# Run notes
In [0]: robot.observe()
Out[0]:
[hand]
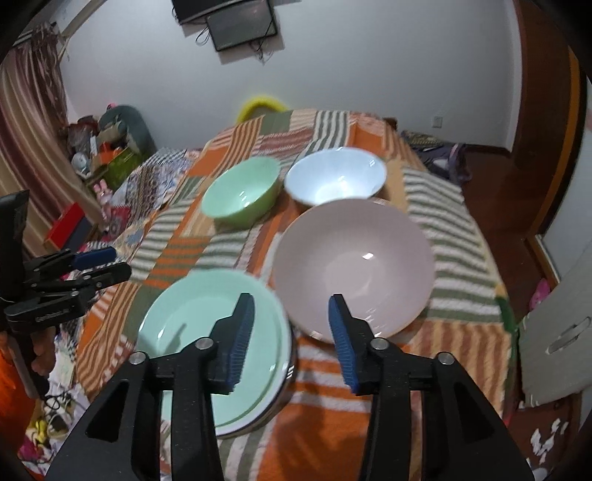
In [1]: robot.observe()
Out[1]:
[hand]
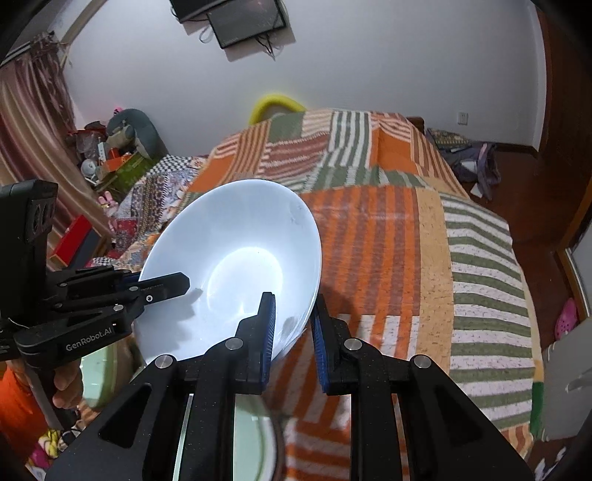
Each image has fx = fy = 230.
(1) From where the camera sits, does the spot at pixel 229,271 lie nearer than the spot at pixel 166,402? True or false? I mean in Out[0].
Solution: False.
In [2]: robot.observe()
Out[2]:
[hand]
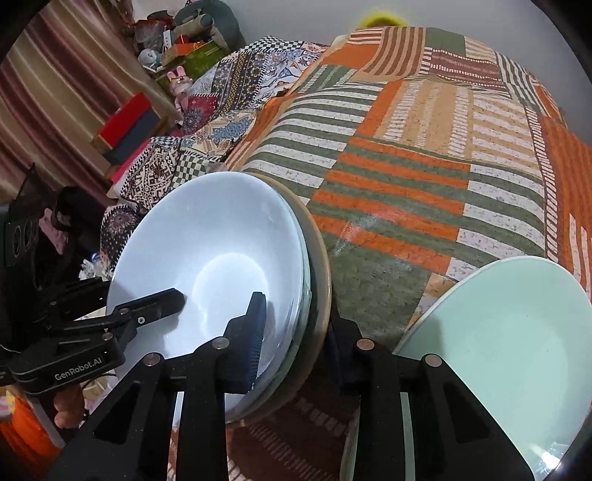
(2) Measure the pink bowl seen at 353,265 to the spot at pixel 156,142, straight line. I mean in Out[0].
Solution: 190.4cm.
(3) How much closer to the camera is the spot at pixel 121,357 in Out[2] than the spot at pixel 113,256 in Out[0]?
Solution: 11.9cm.
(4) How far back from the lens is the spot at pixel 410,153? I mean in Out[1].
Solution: 45.6cm.
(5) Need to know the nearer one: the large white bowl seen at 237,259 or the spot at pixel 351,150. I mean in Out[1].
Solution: The large white bowl seen at 237,259.
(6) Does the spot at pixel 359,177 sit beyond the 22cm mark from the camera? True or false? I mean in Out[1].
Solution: True.
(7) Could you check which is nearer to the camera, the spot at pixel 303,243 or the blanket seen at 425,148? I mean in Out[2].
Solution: The spot at pixel 303,243.
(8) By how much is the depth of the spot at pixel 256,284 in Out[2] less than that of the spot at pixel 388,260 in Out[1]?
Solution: 8.8cm.
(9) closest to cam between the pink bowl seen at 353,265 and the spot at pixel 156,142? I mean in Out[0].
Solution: The pink bowl seen at 353,265.
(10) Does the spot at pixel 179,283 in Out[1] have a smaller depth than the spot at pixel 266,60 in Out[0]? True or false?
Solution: True.
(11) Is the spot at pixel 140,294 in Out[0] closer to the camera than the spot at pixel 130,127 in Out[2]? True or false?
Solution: True.
